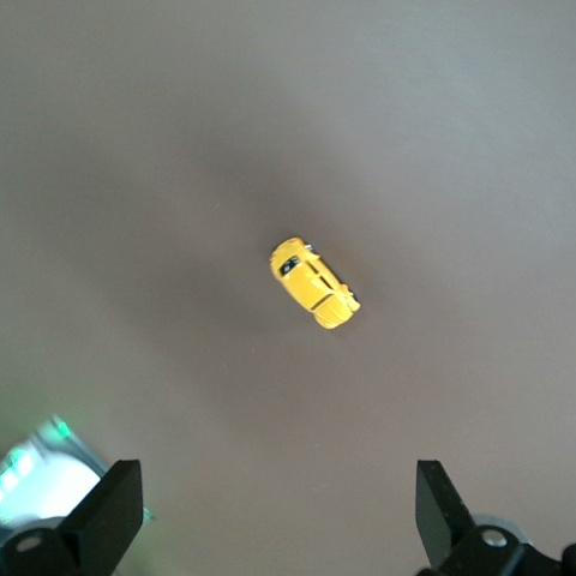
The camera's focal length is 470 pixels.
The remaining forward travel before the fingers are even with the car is 310 millimeters.
